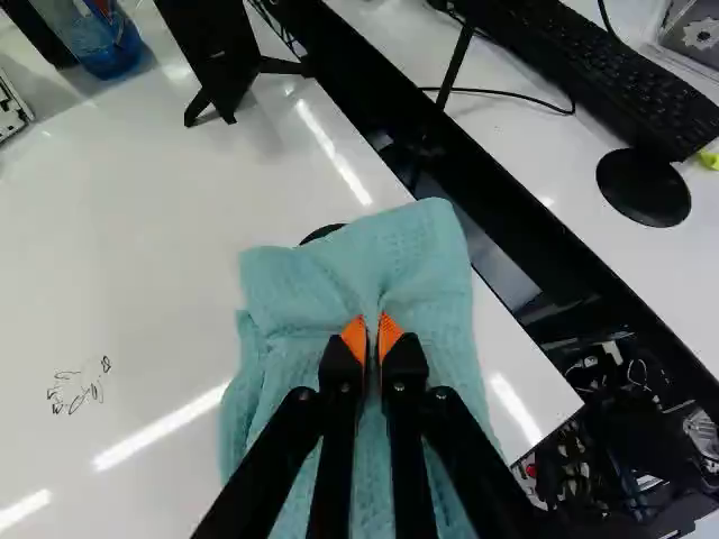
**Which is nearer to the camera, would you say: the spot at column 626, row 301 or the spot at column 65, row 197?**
The spot at column 626, row 301

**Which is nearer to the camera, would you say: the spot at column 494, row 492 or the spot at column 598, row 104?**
The spot at column 494, row 492

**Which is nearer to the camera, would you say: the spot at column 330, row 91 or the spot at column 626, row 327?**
The spot at column 626, row 327

